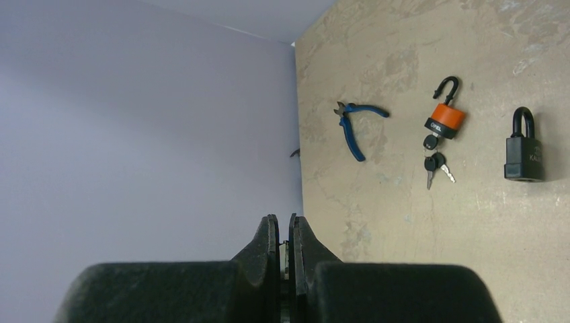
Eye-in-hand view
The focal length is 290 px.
If you stood in front of the camera, facing it, which way, right or left, would you turn your head to look straight at the black padlock?
(A) right (B) left
B
A hand reaching in from which edge of the photo is less likely to knock the black padlock, right or left?
(A) left (B) right
A
